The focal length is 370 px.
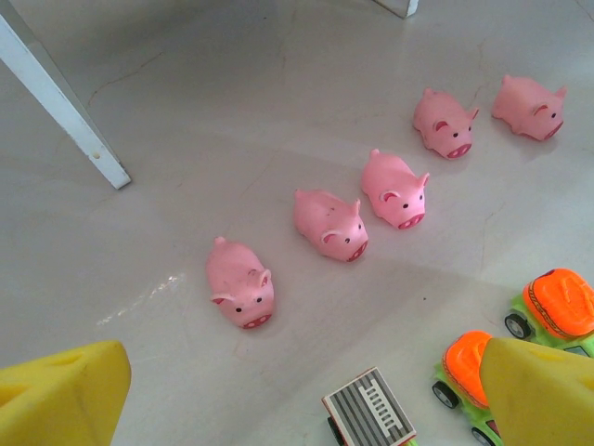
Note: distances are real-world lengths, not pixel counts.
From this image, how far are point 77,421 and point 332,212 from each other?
15.1cm

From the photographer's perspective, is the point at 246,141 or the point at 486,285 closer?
the point at 486,285

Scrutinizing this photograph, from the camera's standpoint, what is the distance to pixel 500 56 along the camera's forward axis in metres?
0.29

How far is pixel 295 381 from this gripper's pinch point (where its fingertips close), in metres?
0.10

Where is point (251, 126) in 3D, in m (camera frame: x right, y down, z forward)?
(-0.034, -0.071, 0.271)

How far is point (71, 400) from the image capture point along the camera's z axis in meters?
0.07

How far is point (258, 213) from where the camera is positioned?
23.4 centimetres

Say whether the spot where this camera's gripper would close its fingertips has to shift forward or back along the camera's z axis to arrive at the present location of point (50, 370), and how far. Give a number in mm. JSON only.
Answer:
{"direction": "back", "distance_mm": 19}

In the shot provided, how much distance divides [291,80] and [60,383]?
0.27m

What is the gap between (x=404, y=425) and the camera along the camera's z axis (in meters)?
0.14

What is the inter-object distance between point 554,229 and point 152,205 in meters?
0.25

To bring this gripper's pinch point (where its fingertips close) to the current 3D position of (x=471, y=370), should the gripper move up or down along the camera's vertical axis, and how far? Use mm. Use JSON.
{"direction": "down", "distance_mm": 27}

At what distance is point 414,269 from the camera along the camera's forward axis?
21.1cm

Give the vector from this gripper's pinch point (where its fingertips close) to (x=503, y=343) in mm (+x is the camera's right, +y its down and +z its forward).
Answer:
(47, -7, -9)

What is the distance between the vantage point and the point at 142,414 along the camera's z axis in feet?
0.59

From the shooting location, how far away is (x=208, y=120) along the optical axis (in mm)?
277

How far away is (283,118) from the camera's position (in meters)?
0.27

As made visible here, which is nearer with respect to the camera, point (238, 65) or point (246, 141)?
point (246, 141)

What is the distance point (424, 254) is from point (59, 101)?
0.22 meters

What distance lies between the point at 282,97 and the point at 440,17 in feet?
0.56

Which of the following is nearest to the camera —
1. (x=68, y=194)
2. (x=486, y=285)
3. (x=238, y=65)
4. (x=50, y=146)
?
(x=486, y=285)

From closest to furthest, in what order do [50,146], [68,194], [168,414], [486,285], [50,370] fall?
1. [50,370]
2. [168,414]
3. [486,285]
4. [68,194]
5. [50,146]

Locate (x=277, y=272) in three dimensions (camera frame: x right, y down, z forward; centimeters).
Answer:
(-1.1, 2.9, 21.4)

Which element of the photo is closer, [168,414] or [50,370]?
[50,370]

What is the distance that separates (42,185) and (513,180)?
0.32 meters

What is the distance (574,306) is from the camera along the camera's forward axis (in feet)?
0.53

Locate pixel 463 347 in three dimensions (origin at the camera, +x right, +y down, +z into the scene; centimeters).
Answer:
(7.2, 5.4, 15.6)
